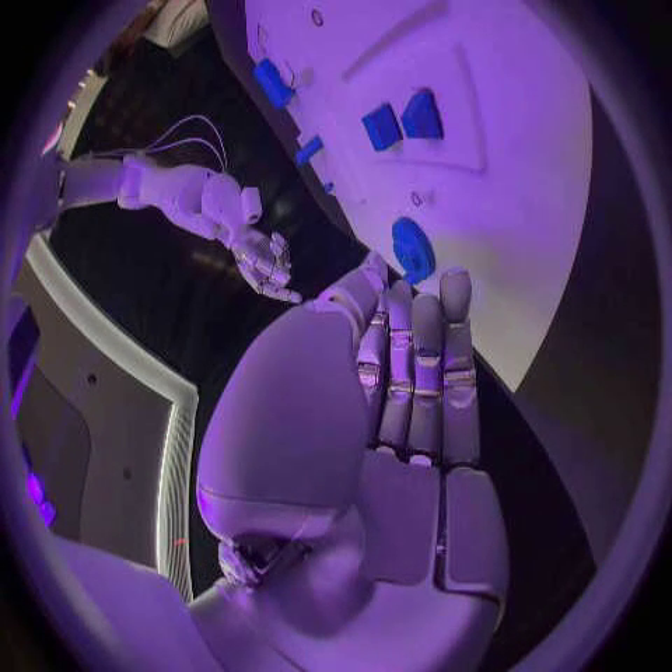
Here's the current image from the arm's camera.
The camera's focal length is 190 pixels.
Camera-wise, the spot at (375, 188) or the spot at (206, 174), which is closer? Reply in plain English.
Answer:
Closer: the spot at (375, 188)
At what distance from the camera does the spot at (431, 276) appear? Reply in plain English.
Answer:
Depth: 191 mm.
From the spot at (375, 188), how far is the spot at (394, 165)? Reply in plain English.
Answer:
About 57 mm, straight-line.
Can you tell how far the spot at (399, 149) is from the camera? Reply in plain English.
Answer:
I'd estimate 104 mm.
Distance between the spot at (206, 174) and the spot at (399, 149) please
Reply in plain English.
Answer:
411 mm or so.
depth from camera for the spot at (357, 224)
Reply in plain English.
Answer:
It's 325 mm away.
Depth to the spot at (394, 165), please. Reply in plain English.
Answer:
It's about 126 mm away.
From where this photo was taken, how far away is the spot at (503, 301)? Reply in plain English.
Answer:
Depth: 104 mm.
